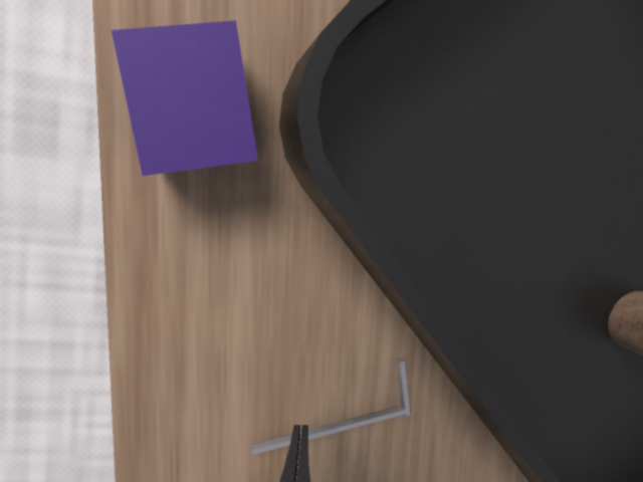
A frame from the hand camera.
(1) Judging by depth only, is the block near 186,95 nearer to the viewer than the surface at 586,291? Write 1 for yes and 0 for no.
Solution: 1
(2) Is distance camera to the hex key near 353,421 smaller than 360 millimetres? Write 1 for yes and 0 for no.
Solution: 1
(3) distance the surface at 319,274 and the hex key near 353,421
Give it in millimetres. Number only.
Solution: 69
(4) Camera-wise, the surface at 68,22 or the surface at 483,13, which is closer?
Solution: surface at 68,22
